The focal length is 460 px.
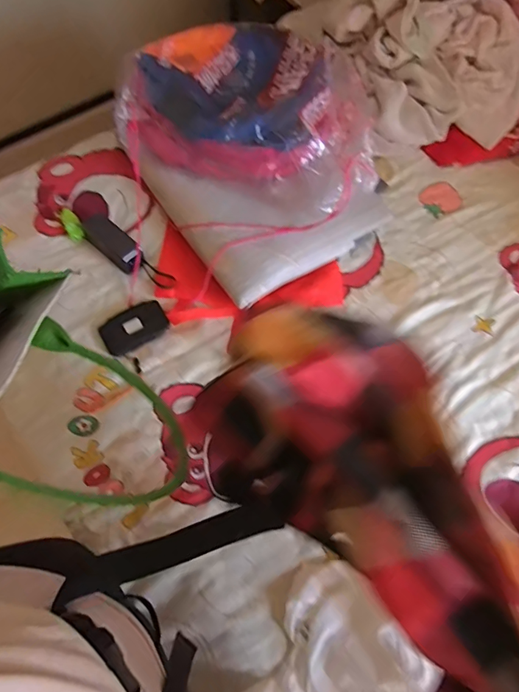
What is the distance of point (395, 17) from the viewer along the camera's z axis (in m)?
1.000

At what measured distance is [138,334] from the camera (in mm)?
870

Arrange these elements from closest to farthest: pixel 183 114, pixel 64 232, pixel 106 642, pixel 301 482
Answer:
pixel 106 642 → pixel 301 482 → pixel 183 114 → pixel 64 232

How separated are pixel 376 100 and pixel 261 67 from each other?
0.915ft

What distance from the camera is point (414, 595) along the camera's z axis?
347mm

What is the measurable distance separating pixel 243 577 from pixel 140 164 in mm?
775

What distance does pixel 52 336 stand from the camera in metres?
0.437

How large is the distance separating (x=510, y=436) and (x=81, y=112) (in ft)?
5.186

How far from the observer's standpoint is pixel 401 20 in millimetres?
981

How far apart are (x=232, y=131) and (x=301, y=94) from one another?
0.130 metres

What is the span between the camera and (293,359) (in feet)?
1.309

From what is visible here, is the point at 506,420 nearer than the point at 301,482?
No

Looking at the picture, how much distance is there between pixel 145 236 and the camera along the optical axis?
3.076 ft

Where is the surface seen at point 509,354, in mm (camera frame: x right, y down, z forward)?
(487, 16, 902)

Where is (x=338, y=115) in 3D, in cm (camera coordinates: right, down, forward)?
(14.9, -43.5, 87.4)

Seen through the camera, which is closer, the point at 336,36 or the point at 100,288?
the point at 100,288

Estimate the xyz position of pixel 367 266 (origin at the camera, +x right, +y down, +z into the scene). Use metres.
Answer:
(0.220, -0.163, 0.948)

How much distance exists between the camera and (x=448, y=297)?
3.059 ft

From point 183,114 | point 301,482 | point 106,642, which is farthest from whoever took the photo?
point 183,114

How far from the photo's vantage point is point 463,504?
35.8 cm

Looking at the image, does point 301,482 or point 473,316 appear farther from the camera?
point 473,316

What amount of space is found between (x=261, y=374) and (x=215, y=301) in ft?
1.677

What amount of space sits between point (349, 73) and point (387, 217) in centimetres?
28.6
